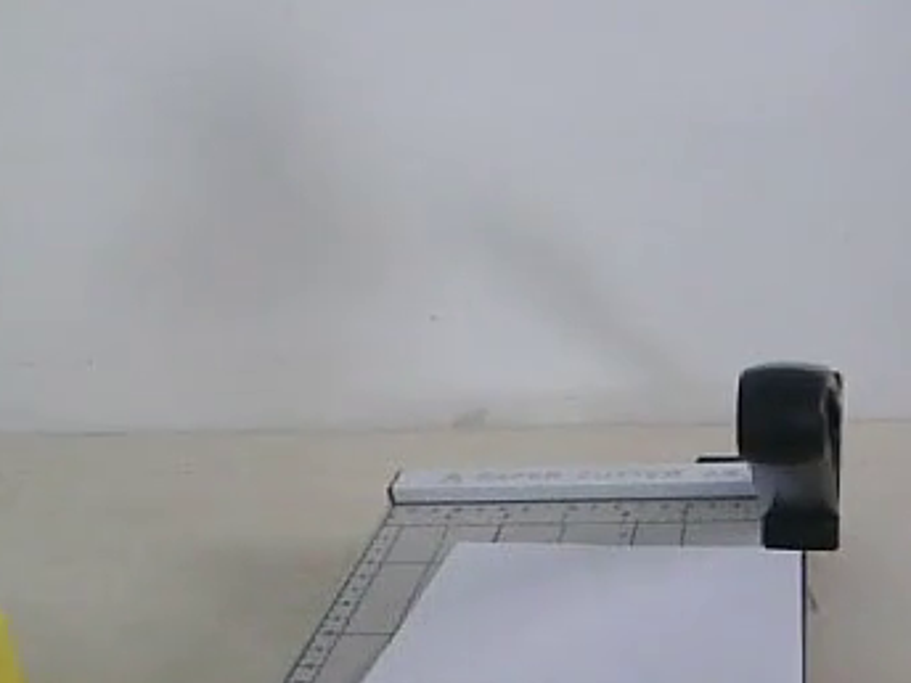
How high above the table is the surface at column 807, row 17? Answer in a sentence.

It's 0.205 m up.

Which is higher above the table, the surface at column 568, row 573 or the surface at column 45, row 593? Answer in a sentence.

The surface at column 568, row 573 is higher.

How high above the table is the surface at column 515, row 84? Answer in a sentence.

Its height is 0.184 m.

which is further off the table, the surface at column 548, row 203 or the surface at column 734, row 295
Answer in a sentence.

It's the surface at column 548, row 203.

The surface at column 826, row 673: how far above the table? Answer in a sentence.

Its height is 0.000 m.

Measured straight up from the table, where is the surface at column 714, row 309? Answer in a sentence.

It's 0.063 m up.

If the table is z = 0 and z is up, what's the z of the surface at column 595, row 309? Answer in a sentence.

Its height is 0.066 m.

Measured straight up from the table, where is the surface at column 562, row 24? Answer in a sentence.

Its height is 0.210 m.

